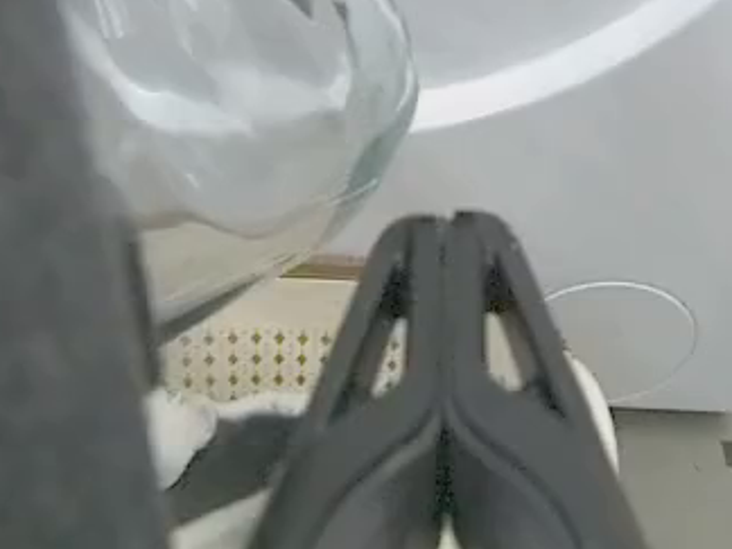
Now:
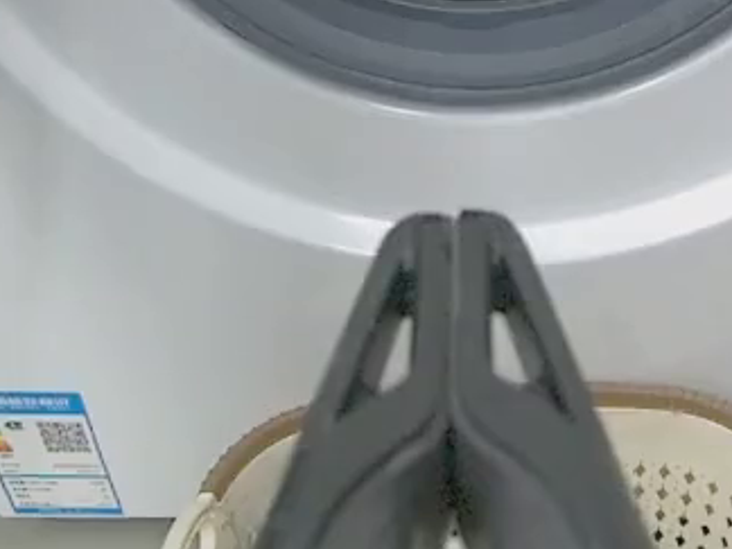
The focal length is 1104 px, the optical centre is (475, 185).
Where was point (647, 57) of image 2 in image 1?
out of view
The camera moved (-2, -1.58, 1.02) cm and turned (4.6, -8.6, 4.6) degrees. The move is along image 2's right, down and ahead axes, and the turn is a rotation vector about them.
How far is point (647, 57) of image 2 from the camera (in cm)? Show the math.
Same point in image 1: out of view, so can't triangulate
Estimated depth ~ 48.5 cm
